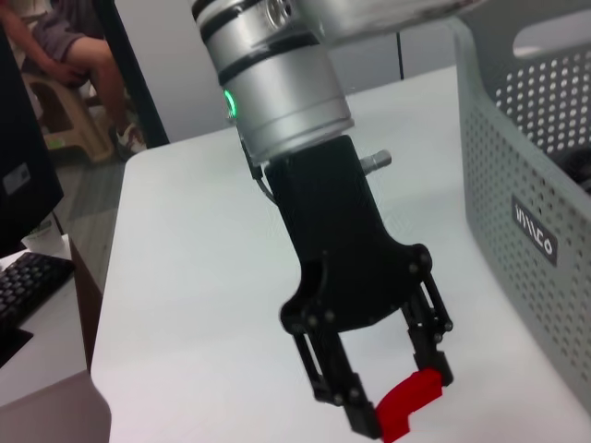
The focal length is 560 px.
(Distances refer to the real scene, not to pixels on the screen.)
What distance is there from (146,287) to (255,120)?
32.5 cm

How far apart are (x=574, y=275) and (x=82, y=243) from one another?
1938mm

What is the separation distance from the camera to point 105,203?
218.0 cm

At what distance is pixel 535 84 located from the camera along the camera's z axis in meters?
0.48

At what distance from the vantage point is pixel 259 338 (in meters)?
0.47

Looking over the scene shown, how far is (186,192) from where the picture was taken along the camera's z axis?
0.67m

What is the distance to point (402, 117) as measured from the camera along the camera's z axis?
2.313 feet

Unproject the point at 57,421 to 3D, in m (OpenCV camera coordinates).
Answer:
(-0.348, 0.282, 0.809)

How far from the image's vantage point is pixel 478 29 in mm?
442

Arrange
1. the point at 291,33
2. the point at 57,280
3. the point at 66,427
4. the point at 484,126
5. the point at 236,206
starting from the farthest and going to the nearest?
the point at 57,280, the point at 66,427, the point at 236,206, the point at 484,126, the point at 291,33

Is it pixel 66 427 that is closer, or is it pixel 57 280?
pixel 66 427

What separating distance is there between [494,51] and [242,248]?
0.29m

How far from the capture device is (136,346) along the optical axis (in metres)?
0.49

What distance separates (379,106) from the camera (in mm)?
739

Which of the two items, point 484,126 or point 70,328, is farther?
point 70,328

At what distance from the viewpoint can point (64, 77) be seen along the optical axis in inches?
87.95

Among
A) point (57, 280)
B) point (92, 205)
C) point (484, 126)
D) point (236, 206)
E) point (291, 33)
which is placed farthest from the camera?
point (92, 205)

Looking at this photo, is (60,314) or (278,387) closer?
(278,387)

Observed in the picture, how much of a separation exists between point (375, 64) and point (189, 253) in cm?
49.3

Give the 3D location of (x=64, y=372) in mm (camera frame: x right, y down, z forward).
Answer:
(-330, 207, 788)

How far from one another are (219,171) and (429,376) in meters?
0.46

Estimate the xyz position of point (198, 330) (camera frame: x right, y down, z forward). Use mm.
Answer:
(-90, 93, 492)

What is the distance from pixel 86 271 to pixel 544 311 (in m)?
0.90
